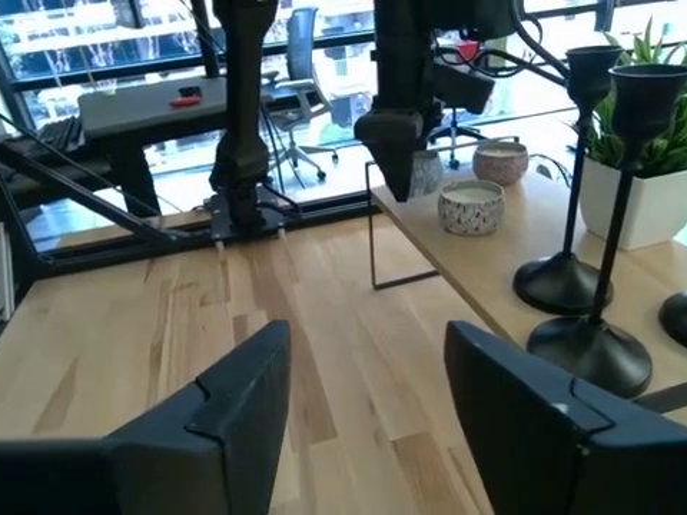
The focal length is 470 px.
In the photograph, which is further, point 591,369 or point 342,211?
point 342,211

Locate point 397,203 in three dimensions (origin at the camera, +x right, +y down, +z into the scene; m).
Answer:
(0.060, -0.060, 0.523)

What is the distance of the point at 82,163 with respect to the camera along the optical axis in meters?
1.10

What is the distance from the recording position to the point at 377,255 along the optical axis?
726 millimetres

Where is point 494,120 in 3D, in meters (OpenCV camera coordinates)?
(1.250, -1.137, 3.883)

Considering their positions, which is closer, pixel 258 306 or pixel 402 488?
pixel 402 488

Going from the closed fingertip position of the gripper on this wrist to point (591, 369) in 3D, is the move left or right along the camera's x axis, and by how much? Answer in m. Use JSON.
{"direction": "right", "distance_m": 0.135}

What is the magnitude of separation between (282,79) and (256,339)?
3.77 m

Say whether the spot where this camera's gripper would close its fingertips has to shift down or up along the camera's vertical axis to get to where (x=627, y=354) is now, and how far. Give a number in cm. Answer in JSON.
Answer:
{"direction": "down", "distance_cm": 3.7}

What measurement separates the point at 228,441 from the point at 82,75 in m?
4.06

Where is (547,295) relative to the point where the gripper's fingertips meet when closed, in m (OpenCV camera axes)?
(0.139, 0.008, 0.228)

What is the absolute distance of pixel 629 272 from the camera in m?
0.37

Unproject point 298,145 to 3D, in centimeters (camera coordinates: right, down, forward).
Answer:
(-37.4, -92.1, 380.4)

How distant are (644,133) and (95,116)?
4.188 feet

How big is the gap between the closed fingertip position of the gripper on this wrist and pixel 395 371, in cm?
41.3

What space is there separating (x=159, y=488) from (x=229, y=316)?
1.958 ft

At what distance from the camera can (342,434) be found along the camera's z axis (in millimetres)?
440

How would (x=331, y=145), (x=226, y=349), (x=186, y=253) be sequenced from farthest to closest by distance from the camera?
1. (x=331, y=145)
2. (x=186, y=253)
3. (x=226, y=349)

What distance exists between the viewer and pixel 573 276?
0.34 m

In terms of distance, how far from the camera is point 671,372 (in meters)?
0.28

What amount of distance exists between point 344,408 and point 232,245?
421mm

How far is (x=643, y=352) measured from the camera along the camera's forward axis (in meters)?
0.28

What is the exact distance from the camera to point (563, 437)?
63mm

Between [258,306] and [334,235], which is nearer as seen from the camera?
[258,306]

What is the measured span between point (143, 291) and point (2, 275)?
218 mm

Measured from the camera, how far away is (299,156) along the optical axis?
147.55 inches

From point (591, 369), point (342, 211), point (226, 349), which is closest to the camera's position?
point (591, 369)
